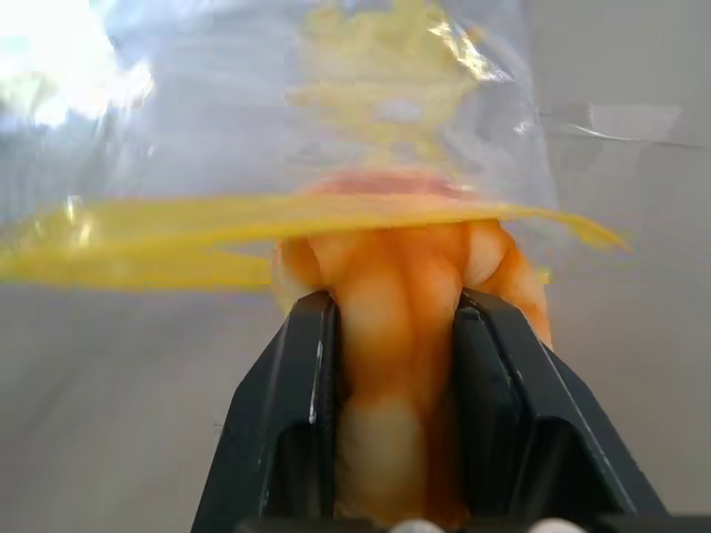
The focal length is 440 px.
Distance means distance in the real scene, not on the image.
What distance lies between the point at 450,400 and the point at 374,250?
2.9 cm

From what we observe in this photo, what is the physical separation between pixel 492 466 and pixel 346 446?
0.022 metres

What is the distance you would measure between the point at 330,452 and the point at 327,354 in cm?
1.4

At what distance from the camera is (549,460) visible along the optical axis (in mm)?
60

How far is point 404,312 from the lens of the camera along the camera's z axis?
0.240ft

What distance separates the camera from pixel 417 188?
0.100m

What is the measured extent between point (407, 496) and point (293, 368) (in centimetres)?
2.8

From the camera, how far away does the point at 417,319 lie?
7.3 cm

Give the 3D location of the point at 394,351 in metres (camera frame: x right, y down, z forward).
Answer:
(0.007, 0.014, 0.072)

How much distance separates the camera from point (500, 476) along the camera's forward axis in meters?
0.062

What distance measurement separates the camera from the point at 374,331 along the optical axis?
0.238 ft

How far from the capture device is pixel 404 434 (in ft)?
0.224

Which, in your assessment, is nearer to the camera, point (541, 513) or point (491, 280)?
point (541, 513)

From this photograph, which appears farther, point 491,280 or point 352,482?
point 491,280

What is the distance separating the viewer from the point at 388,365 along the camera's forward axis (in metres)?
0.071

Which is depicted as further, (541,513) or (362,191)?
(362,191)

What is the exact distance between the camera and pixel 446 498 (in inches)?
2.75

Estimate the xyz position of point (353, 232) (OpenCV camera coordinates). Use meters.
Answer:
(0.001, -0.007, 0.083)

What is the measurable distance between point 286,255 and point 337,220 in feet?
0.057

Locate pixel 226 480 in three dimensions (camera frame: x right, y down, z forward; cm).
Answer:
(-1.6, 2.8, 5.7)

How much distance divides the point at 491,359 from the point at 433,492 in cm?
2.4
